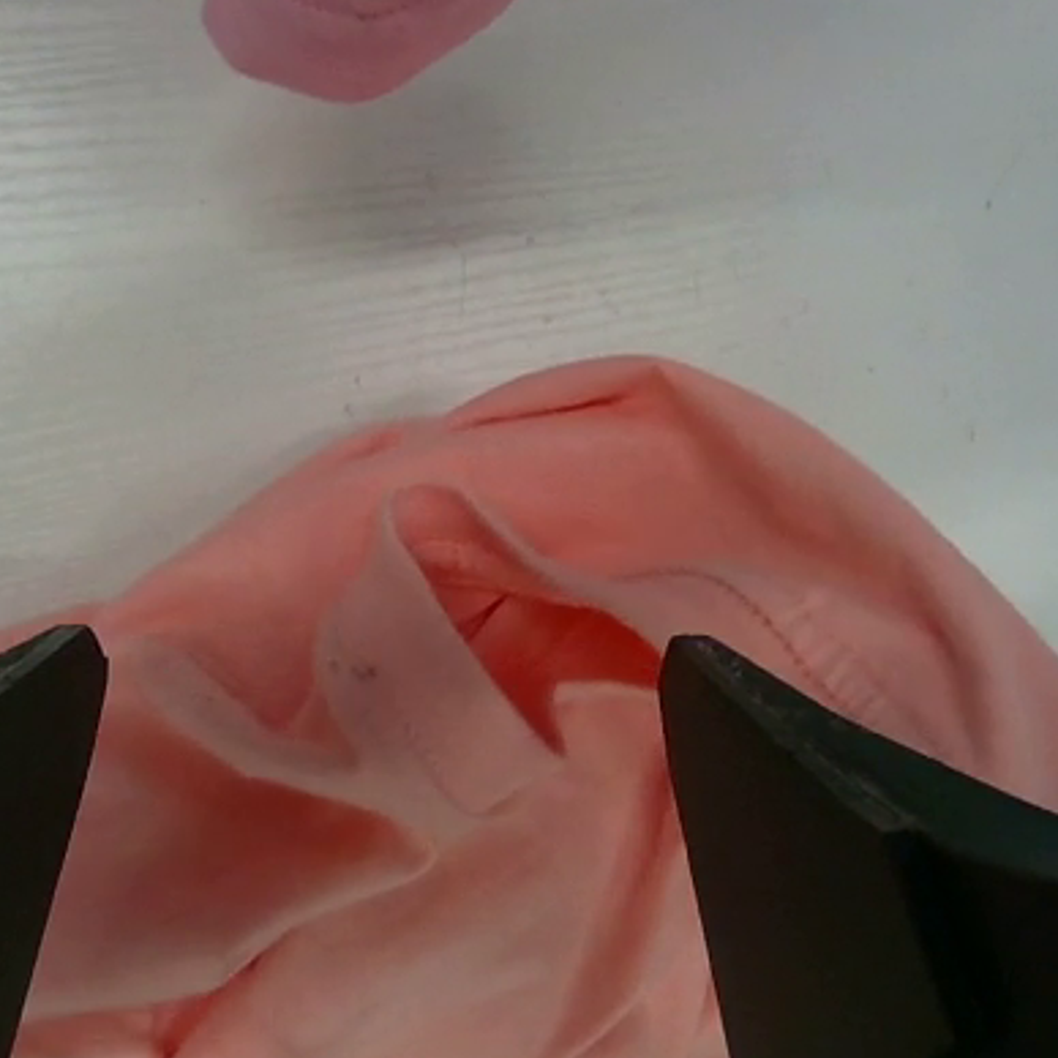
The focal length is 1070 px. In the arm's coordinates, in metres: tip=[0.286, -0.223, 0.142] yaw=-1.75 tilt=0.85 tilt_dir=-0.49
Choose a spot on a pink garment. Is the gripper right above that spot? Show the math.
Pink garment: at (374, 925)
Where the gripper would land: (274, 585)
Offset right in the picture ≈ 0.019 m
Offset up in the picture ≈ -0.072 m
Picture right, in the arm's axes = (cos(yaw), sin(yaw)) = (cos(-1.75), sin(-1.75)) = (-0.178, -0.984)
Picture up, in the arm's axes = (-sin(yaw), cos(yaw)) = (0.984, -0.178)
Move = offset right * picture right + offset up * picture up = 0.019 * (-0.178, -0.984) + (-0.072) * (0.984, -0.178) = (-0.074, -0.006) m
New position = tip + move = (0.286, -0.223) + (-0.074, -0.006) = (0.212, -0.229) m
Length of the move = sqrt((-0.074)^2 + (-0.006)^2) = 0.074 m
Lined up (within 0.02 m)? 0.074 >= 0.02, so no
